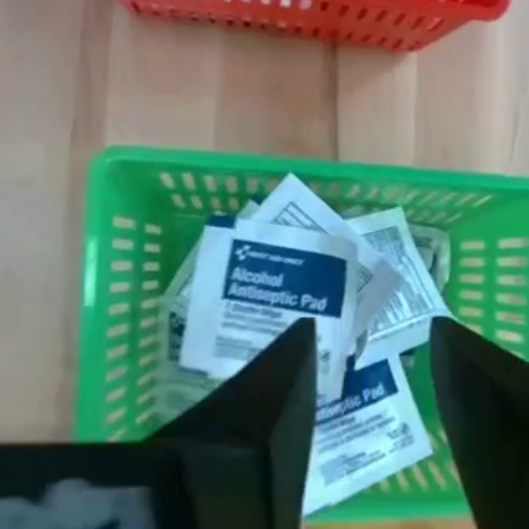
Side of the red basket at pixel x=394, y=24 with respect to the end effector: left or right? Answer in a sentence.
To reach the red basket at pixel x=394, y=24, the hand has to go right.

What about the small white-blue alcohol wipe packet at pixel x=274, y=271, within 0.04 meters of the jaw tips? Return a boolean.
false

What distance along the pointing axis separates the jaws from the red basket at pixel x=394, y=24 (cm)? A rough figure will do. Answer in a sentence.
The approach-axis offset between the TCP and the red basket at pixel x=394, y=24 is 10 centimeters.

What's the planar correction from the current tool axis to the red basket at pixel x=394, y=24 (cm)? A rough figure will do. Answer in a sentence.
The alignment correction needed for the red basket at pixel x=394, y=24 in the gripper's frame is 1 centimeter right and 8 centimeters up.

